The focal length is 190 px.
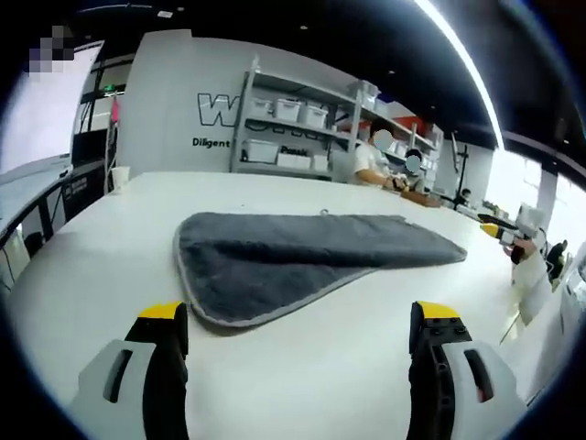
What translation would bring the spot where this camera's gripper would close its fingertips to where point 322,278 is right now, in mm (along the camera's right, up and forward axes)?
(38, -29, 132)

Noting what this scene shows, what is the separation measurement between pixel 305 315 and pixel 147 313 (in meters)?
0.159

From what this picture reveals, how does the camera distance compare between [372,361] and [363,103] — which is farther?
[363,103]

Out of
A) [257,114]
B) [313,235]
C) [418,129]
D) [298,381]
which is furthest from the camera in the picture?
[418,129]

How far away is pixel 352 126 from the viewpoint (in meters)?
2.375

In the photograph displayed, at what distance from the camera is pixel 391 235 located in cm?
45.6

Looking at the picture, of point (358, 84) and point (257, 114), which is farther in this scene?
point (358, 84)

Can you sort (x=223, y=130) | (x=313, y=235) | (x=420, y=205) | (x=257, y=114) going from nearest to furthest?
1. (x=313, y=235)
2. (x=420, y=205)
3. (x=257, y=114)
4. (x=223, y=130)

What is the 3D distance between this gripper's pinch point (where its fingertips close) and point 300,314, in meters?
0.087

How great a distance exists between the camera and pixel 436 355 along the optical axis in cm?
5.5

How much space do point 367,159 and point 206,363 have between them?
1.720 m

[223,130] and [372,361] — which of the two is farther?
[223,130]

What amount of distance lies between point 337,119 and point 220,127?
189.5cm

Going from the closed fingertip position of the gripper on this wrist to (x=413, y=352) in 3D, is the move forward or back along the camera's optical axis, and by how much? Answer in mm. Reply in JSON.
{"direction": "back", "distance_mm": 57}

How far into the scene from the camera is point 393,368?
12.6cm

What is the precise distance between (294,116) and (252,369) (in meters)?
2.324

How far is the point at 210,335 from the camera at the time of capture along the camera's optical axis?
0.469 ft

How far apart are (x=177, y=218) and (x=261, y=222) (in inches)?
7.44

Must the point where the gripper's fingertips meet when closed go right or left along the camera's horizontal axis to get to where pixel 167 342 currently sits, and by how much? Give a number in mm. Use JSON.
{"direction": "left", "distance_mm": 60}

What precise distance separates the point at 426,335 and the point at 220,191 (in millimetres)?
668

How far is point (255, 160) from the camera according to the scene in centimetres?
230.3

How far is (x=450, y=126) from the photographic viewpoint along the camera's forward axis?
357.1 cm

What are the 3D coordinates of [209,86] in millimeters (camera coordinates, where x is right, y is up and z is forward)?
(-1179, 1791, 1957)

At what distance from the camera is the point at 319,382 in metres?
0.116

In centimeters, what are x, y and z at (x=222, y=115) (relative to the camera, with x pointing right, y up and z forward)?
(-101.5, 142.1, 221.4)

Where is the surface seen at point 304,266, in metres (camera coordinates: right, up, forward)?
(0.011, -0.067, 0.276)

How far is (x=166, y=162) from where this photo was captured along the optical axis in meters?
2.089
